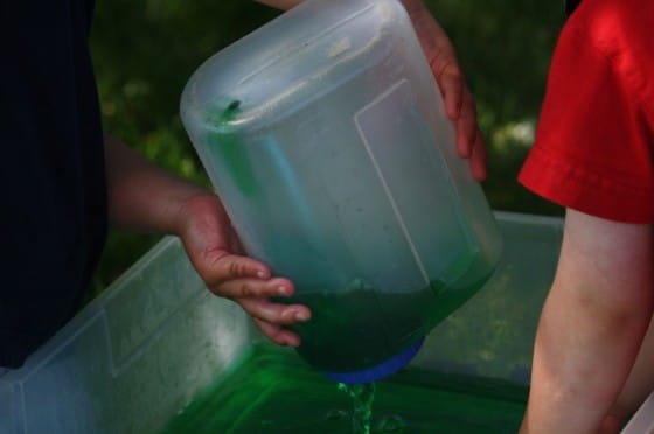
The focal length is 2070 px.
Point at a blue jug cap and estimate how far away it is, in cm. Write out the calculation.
Pixel: (378, 369)
Edge pixels: (334, 380), (422, 345)
Apparent size = √((422 - 334)² + (380 - 345)²) = 95 px
Real size ≈ 7.8 cm
Distance = focal length · real size / apparent size = 2070 · 7.8 / 95 = 170.0 cm
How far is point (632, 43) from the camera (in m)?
1.422
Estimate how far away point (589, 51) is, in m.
1.433
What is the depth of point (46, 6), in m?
1.718
